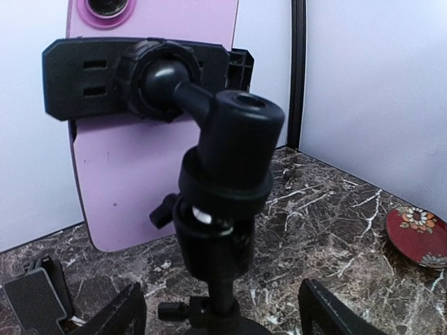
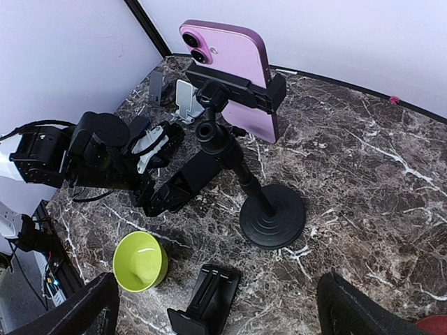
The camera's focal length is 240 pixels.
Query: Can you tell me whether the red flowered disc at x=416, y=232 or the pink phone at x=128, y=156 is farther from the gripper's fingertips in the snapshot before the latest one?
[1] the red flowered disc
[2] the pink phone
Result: 1
